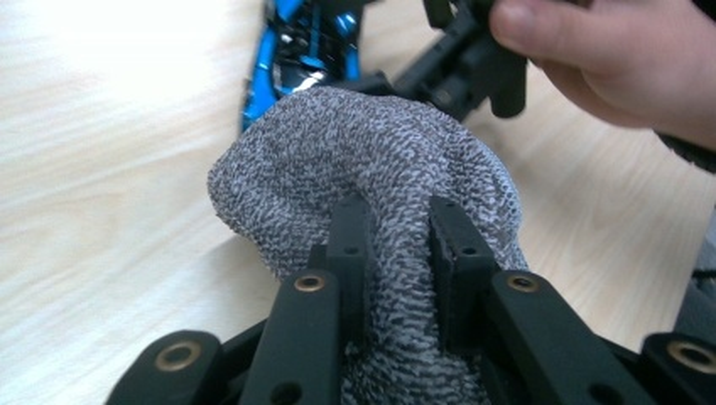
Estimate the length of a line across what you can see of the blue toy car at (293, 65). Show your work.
Real span ~ 6.3 cm
Edges: (255, 64), (358, 67)
Span in pixels = sqrt((358 - 255)**2 + (67 - 64)**2) = 103 px
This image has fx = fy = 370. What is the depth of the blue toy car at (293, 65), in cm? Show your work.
Depth = focal length * real span / span in pixels = 370 * 6.3 / 103 = 22.6 cm
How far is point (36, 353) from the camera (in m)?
0.134
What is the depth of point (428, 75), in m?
0.167
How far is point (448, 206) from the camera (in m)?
0.087
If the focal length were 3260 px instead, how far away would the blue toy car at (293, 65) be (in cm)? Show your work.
Depth = focal length * real span / span in pixels = 3260 * 6.3 / 103 = 199.4 cm
